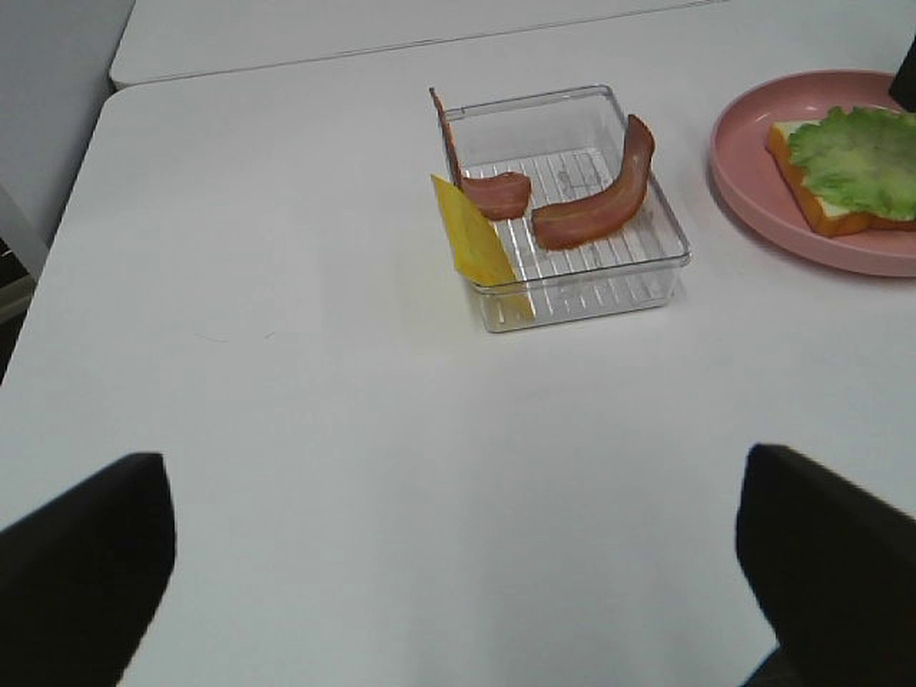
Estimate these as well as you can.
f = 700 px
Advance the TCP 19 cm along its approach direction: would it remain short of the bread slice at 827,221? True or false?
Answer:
True.
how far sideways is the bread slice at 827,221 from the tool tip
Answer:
Right by 247 mm.
